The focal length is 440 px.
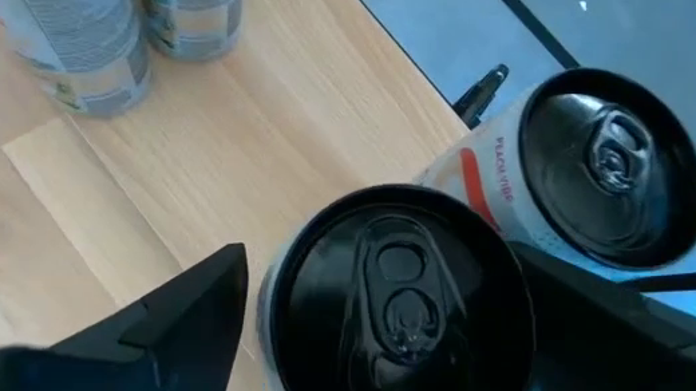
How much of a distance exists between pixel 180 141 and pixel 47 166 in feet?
0.30

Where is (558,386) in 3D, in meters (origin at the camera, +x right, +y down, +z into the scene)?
(0.040, 0.037, 0.085)

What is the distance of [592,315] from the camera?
0.08 metres

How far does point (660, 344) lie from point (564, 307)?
2.0 centimetres

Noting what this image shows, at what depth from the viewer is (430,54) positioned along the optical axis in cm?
146.4

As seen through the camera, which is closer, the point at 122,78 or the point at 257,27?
the point at 122,78

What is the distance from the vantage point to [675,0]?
194.0 cm

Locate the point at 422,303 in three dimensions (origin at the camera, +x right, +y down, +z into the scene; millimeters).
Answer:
(15, 22, 89)

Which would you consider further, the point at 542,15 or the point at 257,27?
the point at 542,15

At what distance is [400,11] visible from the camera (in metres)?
1.47

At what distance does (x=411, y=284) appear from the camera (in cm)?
9.0

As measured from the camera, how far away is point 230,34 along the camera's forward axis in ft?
0.79

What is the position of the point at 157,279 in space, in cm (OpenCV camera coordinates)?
(-11.5, 5.0, 25.6)

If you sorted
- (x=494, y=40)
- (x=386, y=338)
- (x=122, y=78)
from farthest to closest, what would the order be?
(x=494, y=40) → (x=122, y=78) → (x=386, y=338)

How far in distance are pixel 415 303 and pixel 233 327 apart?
4.0cm

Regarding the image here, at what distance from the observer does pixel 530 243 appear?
120 mm

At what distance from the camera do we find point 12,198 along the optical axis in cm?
24.4

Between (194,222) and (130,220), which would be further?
(130,220)

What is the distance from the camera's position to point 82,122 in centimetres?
22.6

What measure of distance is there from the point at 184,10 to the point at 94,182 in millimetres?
125

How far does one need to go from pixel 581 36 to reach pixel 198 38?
1858mm

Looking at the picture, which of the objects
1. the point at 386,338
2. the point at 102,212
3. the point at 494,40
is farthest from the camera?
the point at 494,40

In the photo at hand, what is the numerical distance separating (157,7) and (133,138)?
0.229 feet
